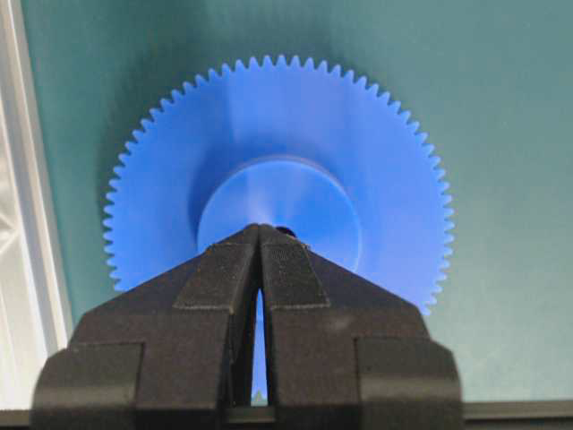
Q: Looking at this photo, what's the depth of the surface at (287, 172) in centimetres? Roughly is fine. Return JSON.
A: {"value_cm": 19}
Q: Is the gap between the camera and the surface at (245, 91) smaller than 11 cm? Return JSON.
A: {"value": false}
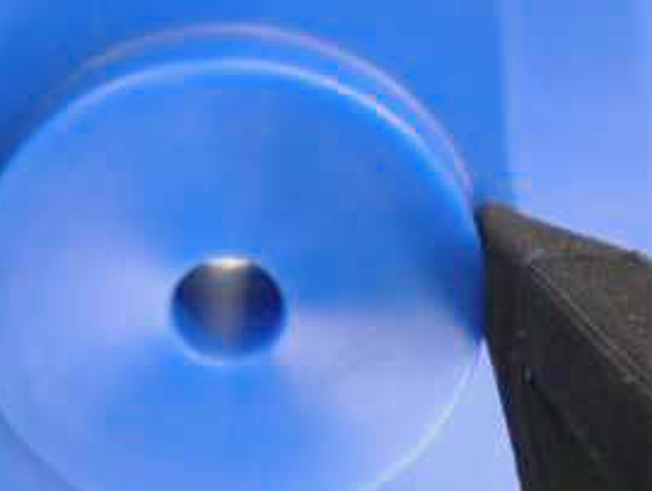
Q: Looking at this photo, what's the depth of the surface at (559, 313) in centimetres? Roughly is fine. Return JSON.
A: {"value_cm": 13}
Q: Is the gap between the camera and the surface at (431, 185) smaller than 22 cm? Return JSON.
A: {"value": true}
